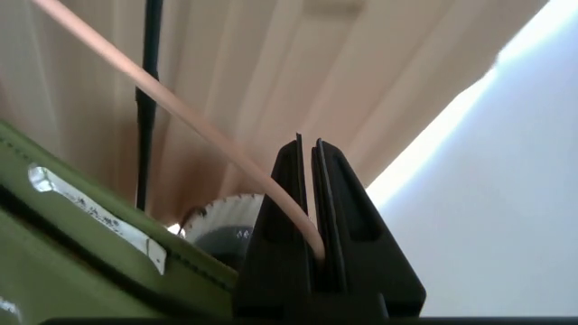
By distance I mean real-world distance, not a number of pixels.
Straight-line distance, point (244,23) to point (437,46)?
18.0 in
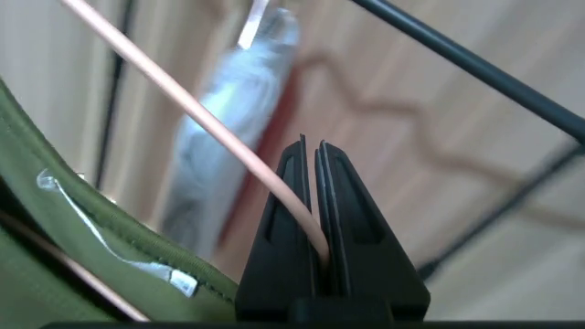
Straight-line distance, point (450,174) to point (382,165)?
5.5 in
